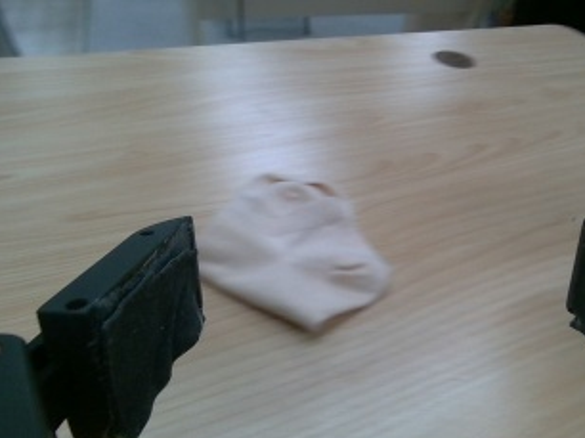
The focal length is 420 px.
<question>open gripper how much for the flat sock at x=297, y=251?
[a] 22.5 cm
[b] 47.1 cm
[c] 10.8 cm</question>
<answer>[c]</answer>
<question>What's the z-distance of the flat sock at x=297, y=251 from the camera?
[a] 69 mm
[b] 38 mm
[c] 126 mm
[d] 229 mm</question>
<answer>[d]</answer>
